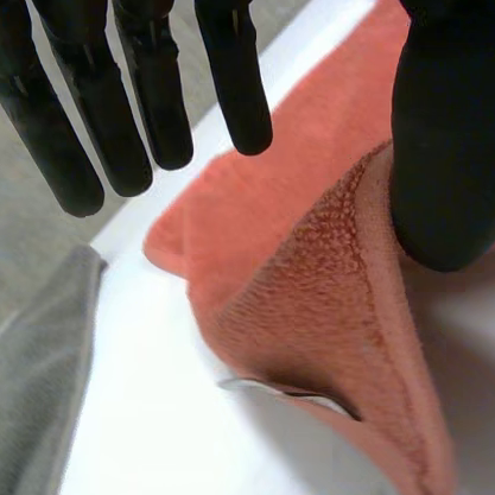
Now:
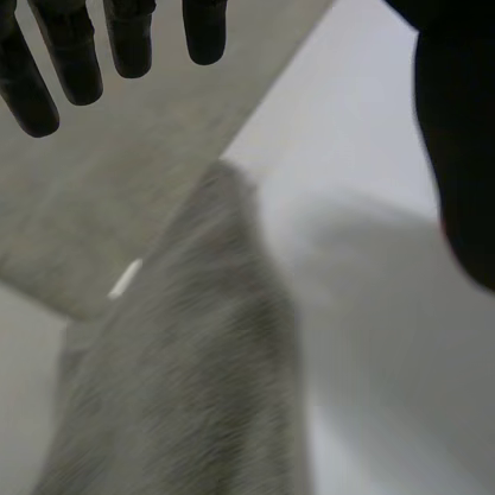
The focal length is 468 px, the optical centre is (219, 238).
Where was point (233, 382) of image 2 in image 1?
[41, 404]
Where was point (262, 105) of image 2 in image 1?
[133, 197]
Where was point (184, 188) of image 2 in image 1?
[67, 254]
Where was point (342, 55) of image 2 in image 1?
[178, 180]
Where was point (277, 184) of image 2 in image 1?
[115, 270]
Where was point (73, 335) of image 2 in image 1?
out of view
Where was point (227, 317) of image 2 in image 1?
[49, 364]
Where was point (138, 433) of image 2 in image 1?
out of view
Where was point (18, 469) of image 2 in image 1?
out of view
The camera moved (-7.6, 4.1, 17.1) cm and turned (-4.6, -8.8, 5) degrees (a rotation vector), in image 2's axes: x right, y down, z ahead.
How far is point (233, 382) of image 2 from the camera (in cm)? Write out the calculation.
In image 1: (41, 404)
Lens distortion: small
Corrected for the turn = (41, 404) rotated by (4.6, 8.8, -5) degrees = (135, 368)
Parallax in x = 135 - 233 = -98 px
Pixels from centre = 135 - 219 = -84 px
Depth = (focal length × move right - pixels from centre × move ahead) / parallax = (468 × (-7.6) - (-84) × 17.1) / (-98) = (-3556.8 - (-1436.4)) / (-98) = -2120.4 / (-98) = 21.6 cm
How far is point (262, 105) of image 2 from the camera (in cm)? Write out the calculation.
In image 1: (133, 197)
Lens distortion: small
Corrected for the turn = (133, 197) rotated by (4.6, 8.8, -5) degrees = (200, 164)
Parallax in x = 200 - 262 = -62 px
Pixels from centre = 200 - 219 = -19 px
Depth = (focal length × move right - pixels from centre × move ahead) / parallax = (468 × (-7.6) - (-19) × 17.1) / (-62) = (-3556.8 - (-324.9)) / (-62) = -3231.9 / (-62) = 52.1 cm
